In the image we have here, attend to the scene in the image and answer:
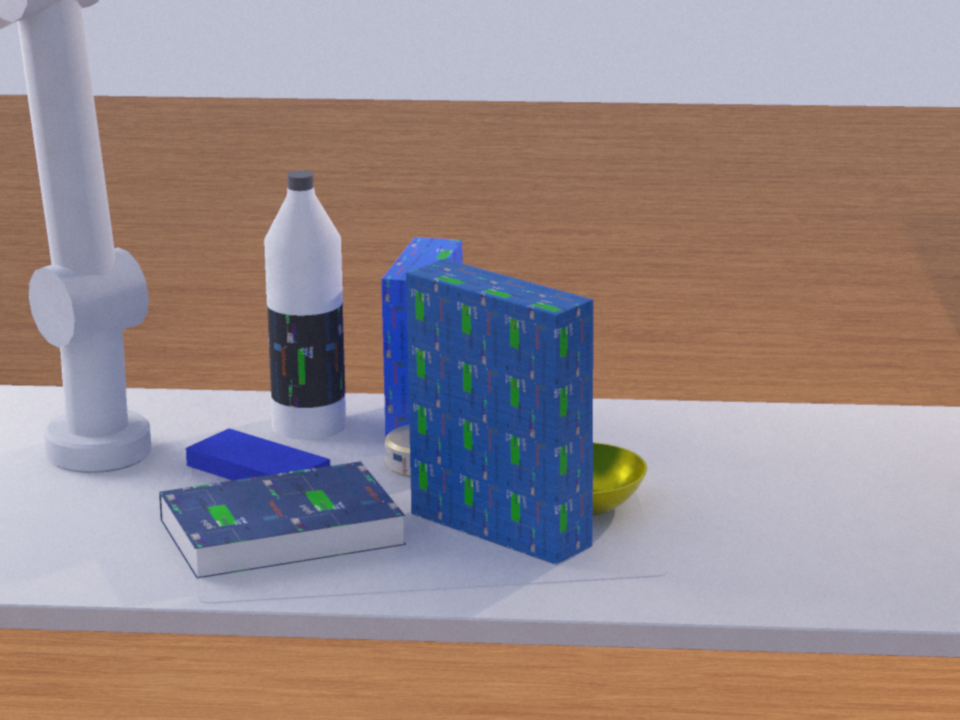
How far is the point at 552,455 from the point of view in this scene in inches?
111.36

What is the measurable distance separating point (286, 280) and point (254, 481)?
0.864 ft

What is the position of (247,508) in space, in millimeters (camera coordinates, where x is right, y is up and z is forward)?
(-249, -159, 2930)

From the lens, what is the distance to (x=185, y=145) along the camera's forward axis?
7.171 m

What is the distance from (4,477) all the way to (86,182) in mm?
353

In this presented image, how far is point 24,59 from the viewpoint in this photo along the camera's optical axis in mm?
3012

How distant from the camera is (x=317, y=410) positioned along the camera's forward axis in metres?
3.189

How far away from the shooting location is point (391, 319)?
10.238 ft

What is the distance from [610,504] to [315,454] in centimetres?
35.9

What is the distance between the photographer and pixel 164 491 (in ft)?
9.760

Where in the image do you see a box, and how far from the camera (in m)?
[248, 456], 3.092 m

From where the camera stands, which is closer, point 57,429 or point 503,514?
point 503,514

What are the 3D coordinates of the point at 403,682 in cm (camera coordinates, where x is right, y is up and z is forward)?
(-12.2, -51.3, 435.2)

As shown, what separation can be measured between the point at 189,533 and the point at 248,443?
273 millimetres

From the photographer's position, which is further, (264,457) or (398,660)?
(398,660)

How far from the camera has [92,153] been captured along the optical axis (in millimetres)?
3037

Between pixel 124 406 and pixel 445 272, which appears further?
pixel 124 406

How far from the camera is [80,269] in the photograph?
3.055 m
